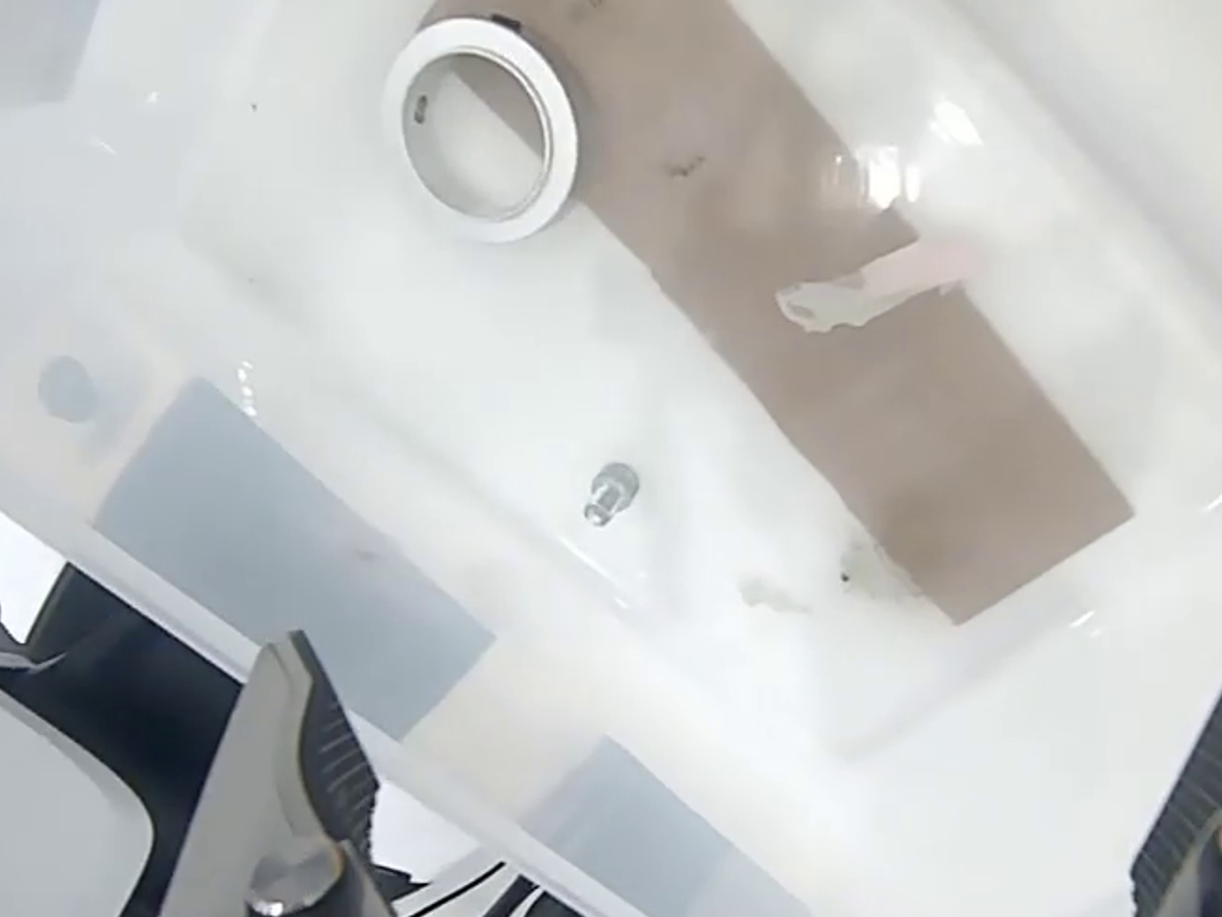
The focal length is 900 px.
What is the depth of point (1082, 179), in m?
0.214
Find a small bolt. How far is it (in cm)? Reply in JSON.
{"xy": [608, 494], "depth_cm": 26.1}
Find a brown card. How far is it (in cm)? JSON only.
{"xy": [1001, 479], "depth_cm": 25.3}
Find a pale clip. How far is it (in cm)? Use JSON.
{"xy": [870, 291], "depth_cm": 23.3}
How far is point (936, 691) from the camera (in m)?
0.290
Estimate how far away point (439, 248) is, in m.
0.241
